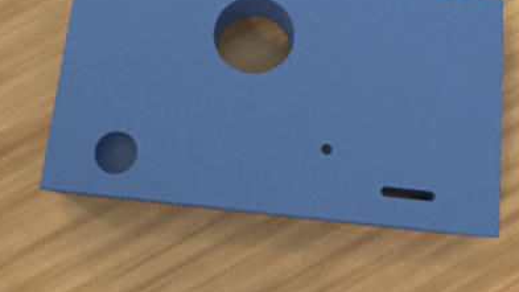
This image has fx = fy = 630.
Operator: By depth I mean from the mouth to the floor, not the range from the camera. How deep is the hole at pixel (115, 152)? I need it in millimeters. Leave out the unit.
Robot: 10
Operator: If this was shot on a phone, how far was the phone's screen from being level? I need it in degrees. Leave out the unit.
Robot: 8
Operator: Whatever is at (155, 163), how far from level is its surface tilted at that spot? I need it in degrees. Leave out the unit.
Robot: 0
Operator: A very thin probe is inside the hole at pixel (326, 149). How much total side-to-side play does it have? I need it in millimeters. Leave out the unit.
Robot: 4
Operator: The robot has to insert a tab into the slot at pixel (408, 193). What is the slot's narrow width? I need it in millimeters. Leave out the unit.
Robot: 4
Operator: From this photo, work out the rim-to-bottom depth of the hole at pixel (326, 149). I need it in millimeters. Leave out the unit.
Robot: 6
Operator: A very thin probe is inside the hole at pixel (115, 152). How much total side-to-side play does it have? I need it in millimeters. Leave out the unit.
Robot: 17
